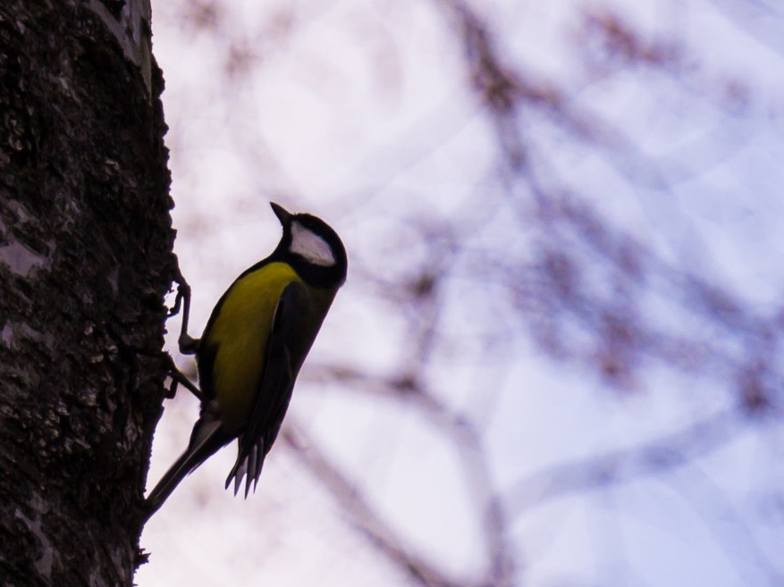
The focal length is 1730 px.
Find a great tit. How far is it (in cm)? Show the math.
Pixel: (258, 349)
Edge pixels: (147, 516), (318, 219)
Size in the image = sqrt((318 - 147)^2 + (516 - 219)^2) = 343 px
True size: about 12.3 cm
Distance from the camera = focal length * true size / size in the image = 1730 * 12.3 / 343 = 62.0 cm
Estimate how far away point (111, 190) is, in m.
0.394
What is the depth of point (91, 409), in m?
0.375
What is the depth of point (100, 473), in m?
0.376
